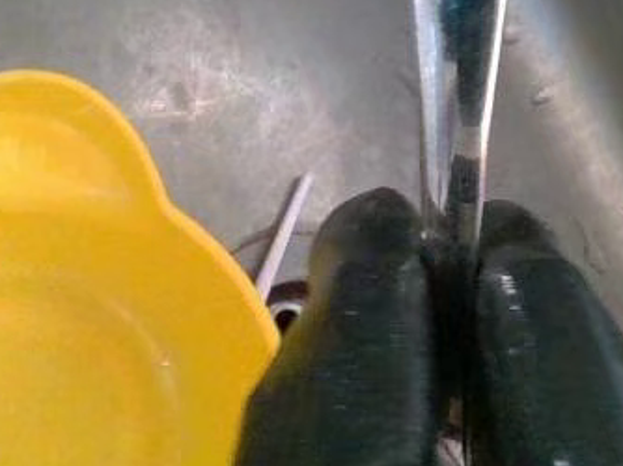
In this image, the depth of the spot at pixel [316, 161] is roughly 0.25 meters.
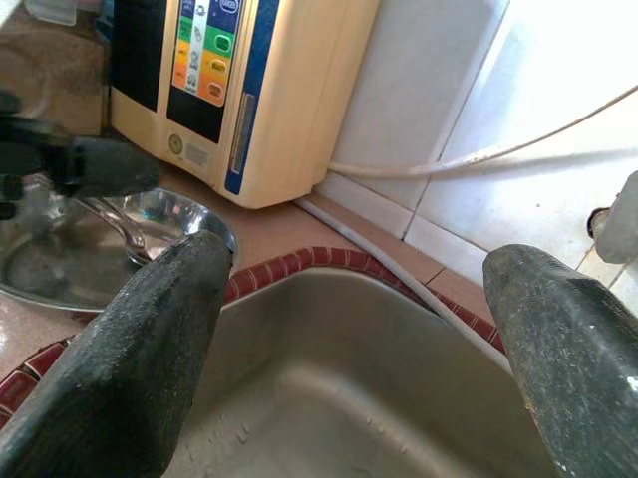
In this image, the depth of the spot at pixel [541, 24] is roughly 0.35 meters.
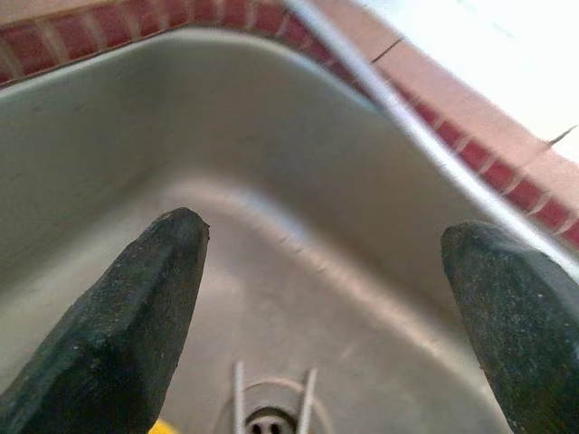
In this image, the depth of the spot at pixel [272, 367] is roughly 0.26 meters.
